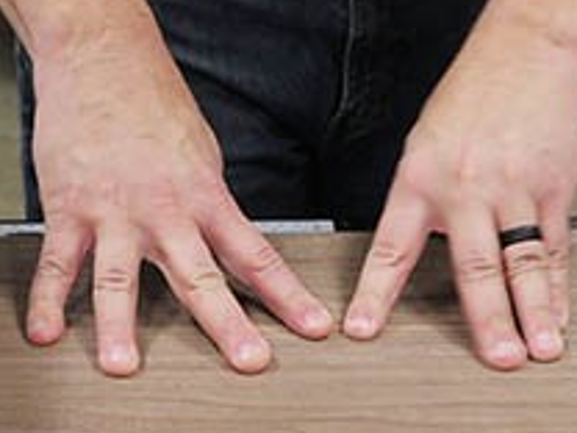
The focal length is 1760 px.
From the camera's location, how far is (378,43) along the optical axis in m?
1.13

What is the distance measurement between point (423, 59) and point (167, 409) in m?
0.44

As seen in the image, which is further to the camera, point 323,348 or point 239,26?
point 239,26

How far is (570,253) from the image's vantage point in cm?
93

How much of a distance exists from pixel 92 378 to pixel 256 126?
369mm

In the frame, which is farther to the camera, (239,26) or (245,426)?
(239,26)

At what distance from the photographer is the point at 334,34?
112cm

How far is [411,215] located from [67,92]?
18 cm

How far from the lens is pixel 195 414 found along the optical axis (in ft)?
2.59

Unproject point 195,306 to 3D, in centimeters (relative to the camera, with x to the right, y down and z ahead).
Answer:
(-4, 4, 84)

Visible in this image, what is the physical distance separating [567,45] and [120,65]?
0.77ft

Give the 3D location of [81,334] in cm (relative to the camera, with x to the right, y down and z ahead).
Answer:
(-10, 6, 85)

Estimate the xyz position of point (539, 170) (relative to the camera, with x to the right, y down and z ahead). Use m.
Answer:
(0.13, -0.02, 0.88)

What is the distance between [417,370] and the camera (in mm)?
827

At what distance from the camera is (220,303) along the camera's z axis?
2.74 feet

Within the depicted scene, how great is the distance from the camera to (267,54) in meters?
1.13

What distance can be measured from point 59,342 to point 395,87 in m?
0.39

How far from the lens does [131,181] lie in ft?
2.77

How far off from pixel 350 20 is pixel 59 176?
312 millimetres

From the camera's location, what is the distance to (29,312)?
0.85m
